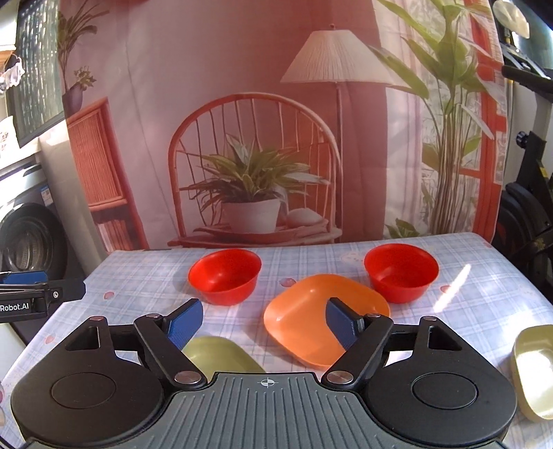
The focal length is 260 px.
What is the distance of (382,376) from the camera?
54 mm

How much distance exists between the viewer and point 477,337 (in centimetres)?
24.5

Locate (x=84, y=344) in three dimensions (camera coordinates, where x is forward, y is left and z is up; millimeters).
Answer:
(69, 64, -36)

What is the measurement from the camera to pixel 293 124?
0.510m

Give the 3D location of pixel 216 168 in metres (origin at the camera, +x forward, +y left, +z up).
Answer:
(0.577, 0.114, 0.168)

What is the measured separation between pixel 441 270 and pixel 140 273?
0.595 metres

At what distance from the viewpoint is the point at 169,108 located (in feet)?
1.675

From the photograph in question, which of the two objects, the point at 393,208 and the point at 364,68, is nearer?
the point at 364,68

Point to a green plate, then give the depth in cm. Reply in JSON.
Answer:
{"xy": [221, 355], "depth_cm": 28.7}

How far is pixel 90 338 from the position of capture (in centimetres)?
7.2

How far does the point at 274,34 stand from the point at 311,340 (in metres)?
0.563

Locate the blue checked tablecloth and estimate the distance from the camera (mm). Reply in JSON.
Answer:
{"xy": [145, 276], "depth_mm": 498}

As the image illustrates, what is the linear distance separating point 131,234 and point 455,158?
0.905m

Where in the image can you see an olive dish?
(532, 365)

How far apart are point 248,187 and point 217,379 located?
0.561m

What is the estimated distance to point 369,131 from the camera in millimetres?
498

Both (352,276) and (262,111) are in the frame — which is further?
(262,111)

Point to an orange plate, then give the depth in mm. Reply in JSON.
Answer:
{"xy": [311, 318], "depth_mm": 340}

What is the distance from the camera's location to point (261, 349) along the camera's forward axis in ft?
1.030

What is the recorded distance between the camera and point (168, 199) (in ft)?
2.082

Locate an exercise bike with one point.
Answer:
(528,193)

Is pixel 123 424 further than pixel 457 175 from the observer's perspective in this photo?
No
